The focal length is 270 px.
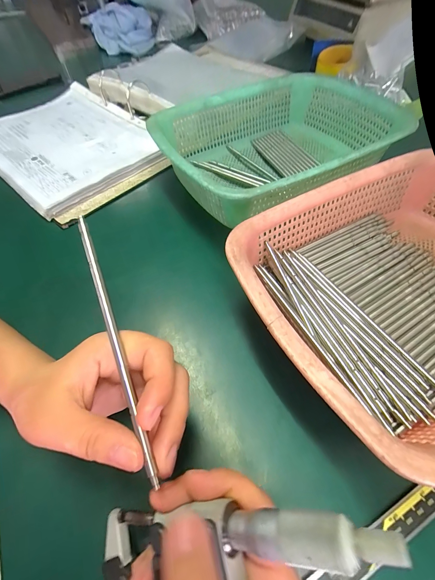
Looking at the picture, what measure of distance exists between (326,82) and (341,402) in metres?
0.46

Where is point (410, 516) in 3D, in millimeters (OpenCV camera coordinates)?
(126, 148, 178)

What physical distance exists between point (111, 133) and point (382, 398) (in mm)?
519

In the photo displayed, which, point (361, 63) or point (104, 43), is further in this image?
point (104, 43)

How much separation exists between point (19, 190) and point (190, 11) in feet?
2.54

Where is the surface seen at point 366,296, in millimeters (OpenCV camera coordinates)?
(145, 6, 265)

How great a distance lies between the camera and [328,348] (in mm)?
216

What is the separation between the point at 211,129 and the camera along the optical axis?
412 mm

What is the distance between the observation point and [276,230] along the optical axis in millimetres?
262

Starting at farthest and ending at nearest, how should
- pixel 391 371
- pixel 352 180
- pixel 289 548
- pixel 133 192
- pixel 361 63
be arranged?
pixel 361 63
pixel 133 192
pixel 352 180
pixel 391 371
pixel 289 548

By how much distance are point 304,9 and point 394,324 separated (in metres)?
0.83

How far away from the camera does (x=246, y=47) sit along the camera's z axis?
66.7 centimetres

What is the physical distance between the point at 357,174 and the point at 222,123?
0.761 feet

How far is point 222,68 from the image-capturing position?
645mm

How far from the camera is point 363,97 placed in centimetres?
38.0

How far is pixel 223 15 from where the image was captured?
0.72m

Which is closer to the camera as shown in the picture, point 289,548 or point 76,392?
point 289,548

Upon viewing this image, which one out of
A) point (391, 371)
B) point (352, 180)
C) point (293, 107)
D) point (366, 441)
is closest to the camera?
point (366, 441)

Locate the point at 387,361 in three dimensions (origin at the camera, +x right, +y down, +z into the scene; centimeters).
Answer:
(13.1, 5.5, 21.0)

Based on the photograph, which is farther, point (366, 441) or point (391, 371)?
point (391, 371)

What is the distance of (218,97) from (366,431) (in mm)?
430

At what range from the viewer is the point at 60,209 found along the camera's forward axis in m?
0.36

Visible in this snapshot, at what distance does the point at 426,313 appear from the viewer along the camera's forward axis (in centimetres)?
24.7
